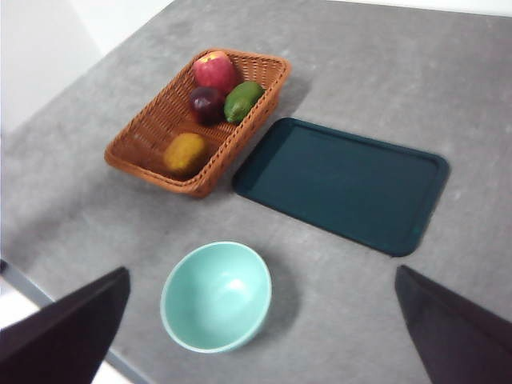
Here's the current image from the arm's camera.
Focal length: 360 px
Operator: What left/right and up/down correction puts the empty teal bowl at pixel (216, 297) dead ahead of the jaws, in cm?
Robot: Left: 5.5 cm and down: 20.1 cm.
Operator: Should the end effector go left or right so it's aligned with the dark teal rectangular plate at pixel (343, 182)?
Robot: Right.
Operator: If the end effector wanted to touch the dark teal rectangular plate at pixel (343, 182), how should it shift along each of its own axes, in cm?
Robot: Right: 11.0 cm, down: 9.6 cm and forward: 35.8 cm.
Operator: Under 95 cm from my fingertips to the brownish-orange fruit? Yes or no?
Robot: Yes.
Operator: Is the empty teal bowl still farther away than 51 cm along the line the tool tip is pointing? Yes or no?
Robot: No.
